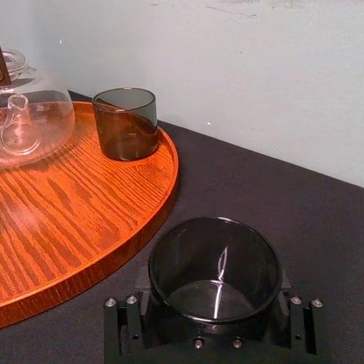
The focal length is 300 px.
distance camera to pixel (x=79, y=318) ... 18.4 cm
distance pixel (x=114, y=96) to pixel (x=65, y=323) ... 24.3 cm
shallower of pixel (x=128, y=59) and pixel (x=243, y=219) ... Pixel (x=243, y=219)
nearer item, pixel (x=65, y=323) vs pixel (x=272, y=135) ... Pixel (x=65, y=323)
